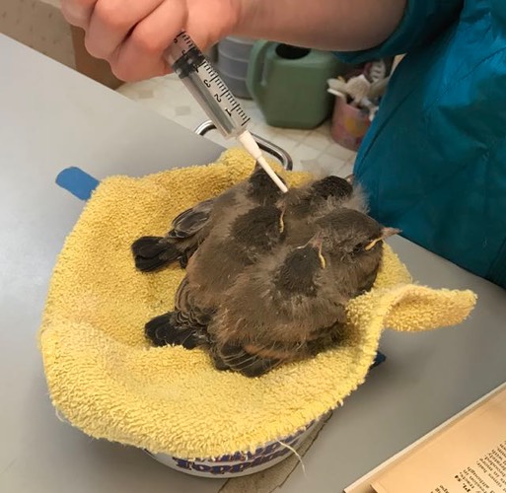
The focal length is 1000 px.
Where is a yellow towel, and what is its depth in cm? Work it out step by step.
Pixel: (181, 377)
Edge pixels: (45, 315), (460, 320)
Size in pixels = √((460 - 45)² + (320 - 315)²) = 415 px
Real size ≈ 21.4 cm
Depth = focal length · real size / size in pixels = 1000 · 21.4 / 415 = 51.6 cm
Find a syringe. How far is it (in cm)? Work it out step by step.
Pixel: (214, 97)
Edge pixels: (173, 41), (285, 191)
Size in pixels = √((285 - 173)² + (191 - 41)²) = 187 px
Real size ≈ 10.5 cm
Depth = focal length · real size / size in pixels = 1000 · 10.5 / 187 = 56.1 cm
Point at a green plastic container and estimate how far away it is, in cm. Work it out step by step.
Pixel: (291, 84)
Edge pixels: (251, 54), (330, 111)
Size in pixels = √((330 - 251)² + (111 - 54)²) = 97 px
Real size ≈ 12.6 cm
Depth = focal length · real size / size in pixels = 1000 · 12.6 / 97 = 129.9 cm
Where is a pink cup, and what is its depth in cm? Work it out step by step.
Pixel: (348, 124)
Edge pixels: (341, 98), (355, 150)
Size in pixels = √((355 - 341)² + (150 - 98)²) = 54 px
Real size ≈ 6.9 cm
Depth = focal length · real size / size in pixels = 1000 · 6.9 / 54 = 127.8 cm
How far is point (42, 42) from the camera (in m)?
1.202
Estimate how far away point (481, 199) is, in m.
0.612
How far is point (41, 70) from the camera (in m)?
0.767
